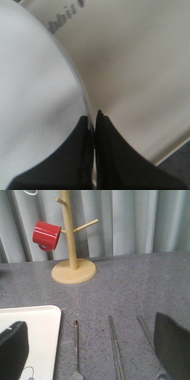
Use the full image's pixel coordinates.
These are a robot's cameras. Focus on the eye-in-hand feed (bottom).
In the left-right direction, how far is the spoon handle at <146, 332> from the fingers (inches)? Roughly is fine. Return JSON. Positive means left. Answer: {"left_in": -5}
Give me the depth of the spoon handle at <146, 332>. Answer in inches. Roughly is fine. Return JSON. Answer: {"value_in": 16}
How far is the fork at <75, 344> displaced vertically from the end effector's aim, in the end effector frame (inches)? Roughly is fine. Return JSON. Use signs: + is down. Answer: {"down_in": 8}
